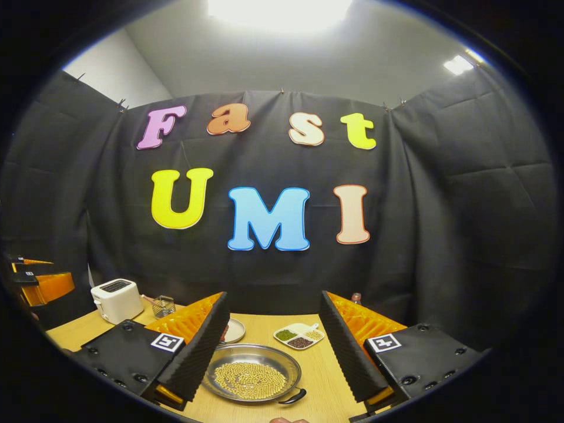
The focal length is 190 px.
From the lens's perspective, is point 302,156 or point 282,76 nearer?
point 302,156

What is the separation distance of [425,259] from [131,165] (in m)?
1.609

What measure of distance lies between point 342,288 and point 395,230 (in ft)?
1.417

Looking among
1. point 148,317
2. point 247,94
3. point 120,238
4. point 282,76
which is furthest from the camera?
point 282,76

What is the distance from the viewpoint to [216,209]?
816 millimetres

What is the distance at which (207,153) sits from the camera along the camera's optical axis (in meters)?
0.852

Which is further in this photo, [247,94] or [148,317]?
[247,94]

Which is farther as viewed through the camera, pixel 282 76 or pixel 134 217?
pixel 282 76

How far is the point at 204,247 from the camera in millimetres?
788

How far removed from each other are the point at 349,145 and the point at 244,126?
1.879 ft

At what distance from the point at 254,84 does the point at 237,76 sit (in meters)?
0.343

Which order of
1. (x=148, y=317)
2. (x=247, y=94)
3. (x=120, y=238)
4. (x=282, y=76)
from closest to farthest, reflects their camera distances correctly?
(x=148, y=317) → (x=120, y=238) → (x=247, y=94) → (x=282, y=76)

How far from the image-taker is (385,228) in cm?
85.0

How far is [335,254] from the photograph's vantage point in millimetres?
831

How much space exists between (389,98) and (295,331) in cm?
263.4

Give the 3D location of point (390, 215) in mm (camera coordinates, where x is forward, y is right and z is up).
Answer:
(866, 563, -23)

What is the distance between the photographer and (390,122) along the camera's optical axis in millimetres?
997

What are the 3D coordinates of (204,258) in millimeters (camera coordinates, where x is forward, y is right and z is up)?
(781, -349, -239)

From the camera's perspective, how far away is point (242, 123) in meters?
0.894

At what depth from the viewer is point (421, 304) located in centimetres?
63.4

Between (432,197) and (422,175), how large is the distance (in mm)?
162

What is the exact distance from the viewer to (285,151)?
889 millimetres

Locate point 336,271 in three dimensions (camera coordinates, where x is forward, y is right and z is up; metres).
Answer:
(0.818, 0.256, -0.318)
